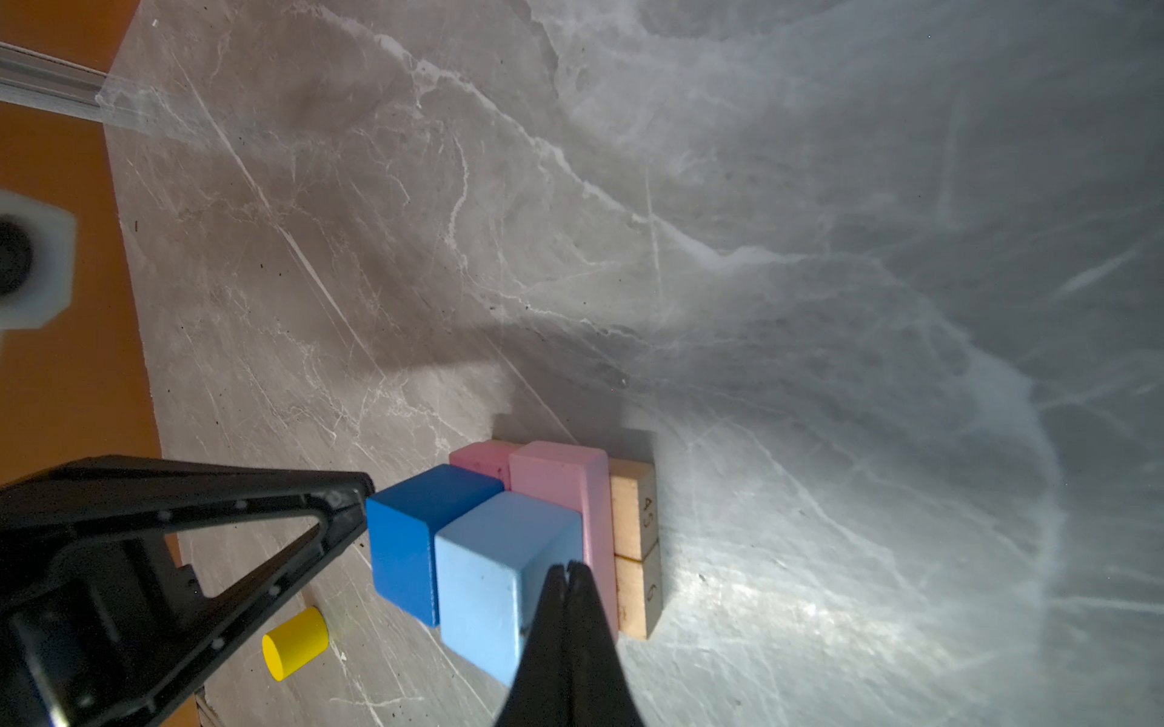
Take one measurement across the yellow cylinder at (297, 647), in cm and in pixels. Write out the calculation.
Physical size ~ 2.9 cm
Opposite edges: (284, 623), (306, 662)
Size in pixels = sqrt((306 - 284)**2 + (662 - 623)**2) = 45 px
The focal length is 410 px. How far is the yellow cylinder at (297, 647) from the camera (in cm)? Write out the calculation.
Depth = focal length * physical size / size in pixels = 410 * 2.9 / 45 = 26.4 cm
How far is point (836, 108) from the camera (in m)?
0.099
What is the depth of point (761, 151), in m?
0.109
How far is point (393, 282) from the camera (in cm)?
20.4
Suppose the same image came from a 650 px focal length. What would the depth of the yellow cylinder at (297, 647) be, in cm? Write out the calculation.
Depth = focal length * physical size / size in pixels = 650 * 2.9 / 45 = 41.9 cm
